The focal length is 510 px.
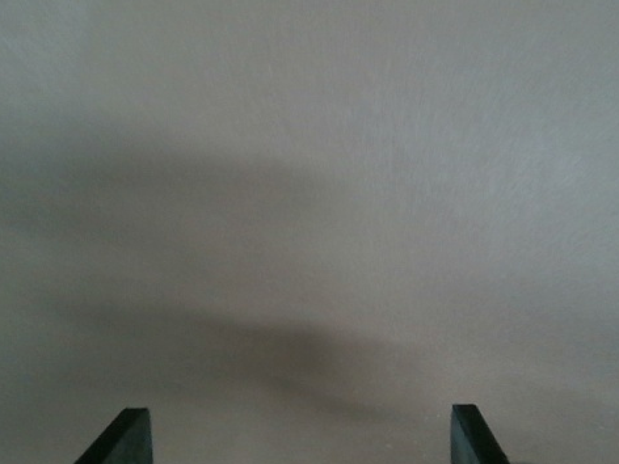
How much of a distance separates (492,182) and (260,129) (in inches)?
3.86

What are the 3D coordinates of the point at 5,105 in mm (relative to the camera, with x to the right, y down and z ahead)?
(-117, -49, 201)

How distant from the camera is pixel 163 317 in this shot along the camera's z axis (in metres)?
0.216

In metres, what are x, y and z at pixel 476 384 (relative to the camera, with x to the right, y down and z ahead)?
(0.075, 0.068, 0.223)

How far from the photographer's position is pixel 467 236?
0.694ft

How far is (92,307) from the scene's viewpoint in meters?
0.215

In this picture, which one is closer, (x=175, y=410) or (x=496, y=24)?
(x=496, y=24)

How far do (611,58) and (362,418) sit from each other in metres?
0.186

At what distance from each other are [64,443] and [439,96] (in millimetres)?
217

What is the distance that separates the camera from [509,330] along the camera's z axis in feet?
0.718

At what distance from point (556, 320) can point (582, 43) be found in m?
0.117

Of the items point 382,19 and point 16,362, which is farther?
point 16,362

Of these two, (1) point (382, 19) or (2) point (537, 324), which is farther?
(2) point (537, 324)

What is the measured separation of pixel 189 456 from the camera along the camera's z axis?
0.743 feet

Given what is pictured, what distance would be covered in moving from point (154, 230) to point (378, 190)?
9.3 centimetres

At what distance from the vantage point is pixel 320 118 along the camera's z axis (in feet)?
0.666

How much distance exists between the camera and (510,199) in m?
0.209

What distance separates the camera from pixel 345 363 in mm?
220

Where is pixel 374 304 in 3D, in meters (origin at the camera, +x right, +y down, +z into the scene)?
(0.028, 0.031, 0.216)

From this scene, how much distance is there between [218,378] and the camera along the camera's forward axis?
0.221m

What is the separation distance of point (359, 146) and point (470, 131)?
0.150 feet
